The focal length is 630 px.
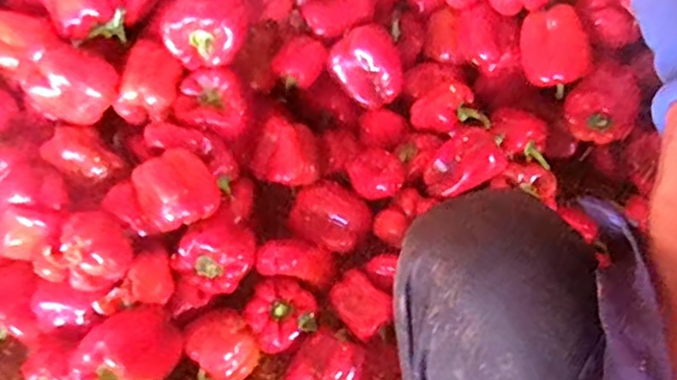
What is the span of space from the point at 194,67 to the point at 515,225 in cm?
56.3

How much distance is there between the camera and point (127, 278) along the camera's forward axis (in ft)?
2.329

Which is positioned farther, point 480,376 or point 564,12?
point 564,12

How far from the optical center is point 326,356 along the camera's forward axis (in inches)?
28.30

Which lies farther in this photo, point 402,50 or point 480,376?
point 402,50

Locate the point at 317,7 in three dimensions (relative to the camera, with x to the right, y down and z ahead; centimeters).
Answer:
(-2.4, -24.1, 84.9)

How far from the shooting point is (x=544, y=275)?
1.012 ft

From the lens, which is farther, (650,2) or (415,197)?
(415,197)

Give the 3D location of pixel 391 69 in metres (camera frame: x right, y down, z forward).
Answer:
(0.070, -0.155, 0.814)

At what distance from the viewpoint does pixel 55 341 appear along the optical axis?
74.0 cm

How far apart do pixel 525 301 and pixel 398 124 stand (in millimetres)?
543

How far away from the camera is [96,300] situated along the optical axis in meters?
0.713

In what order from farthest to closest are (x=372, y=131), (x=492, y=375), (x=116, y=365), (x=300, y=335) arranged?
(x=372, y=131)
(x=300, y=335)
(x=116, y=365)
(x=492, y=375)

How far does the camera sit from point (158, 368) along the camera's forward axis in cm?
68.4

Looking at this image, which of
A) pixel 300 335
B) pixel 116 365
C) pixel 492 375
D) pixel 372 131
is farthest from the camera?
pixel 372 131

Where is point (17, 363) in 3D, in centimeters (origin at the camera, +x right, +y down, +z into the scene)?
(-37.9, 20.9, 82.5)

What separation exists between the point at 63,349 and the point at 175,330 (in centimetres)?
12.0

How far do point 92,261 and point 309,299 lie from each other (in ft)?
0.762

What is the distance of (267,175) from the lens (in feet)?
2.585

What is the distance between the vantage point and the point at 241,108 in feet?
2.534

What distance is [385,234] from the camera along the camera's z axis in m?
0.778

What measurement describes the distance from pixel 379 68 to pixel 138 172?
1.023ft

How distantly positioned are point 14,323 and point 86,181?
182 millimetres
